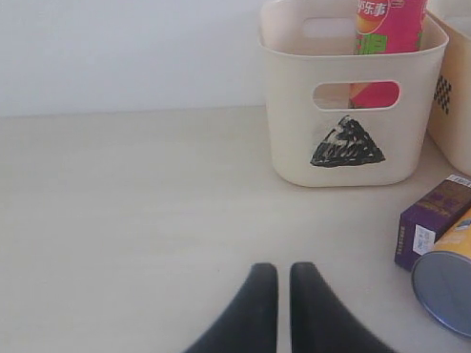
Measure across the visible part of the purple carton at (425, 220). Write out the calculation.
Physical span ≈ 9.3 cm
Endpoints: (394, 253), (467, 178)
Apparent span = sqrt((467 - 394)^2 + (253 - 178)^2) = 105 px
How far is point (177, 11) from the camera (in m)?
0.603
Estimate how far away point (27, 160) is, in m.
0.561
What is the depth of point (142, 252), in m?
0.417
